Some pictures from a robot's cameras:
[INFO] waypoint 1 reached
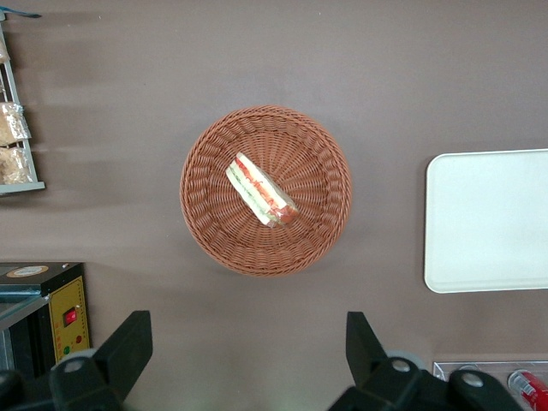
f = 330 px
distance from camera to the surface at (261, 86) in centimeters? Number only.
59.3
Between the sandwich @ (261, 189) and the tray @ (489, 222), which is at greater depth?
tray
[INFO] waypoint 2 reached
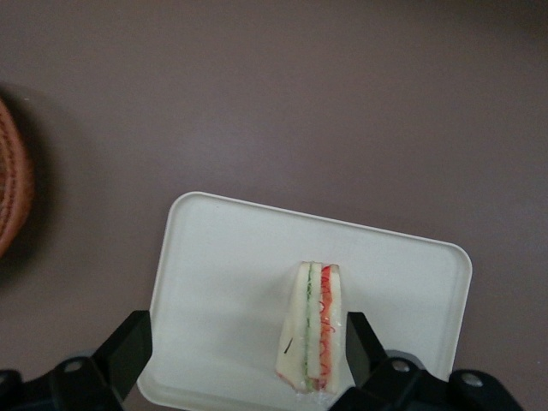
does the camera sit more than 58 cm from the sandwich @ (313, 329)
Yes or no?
no
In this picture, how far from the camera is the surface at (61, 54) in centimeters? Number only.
41.3
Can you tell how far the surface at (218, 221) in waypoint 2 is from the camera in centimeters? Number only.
41.2
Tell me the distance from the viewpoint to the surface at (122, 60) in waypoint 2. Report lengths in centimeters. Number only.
41.4
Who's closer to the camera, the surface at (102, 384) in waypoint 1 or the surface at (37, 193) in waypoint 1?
surface at (102, 384) in waypoint 1
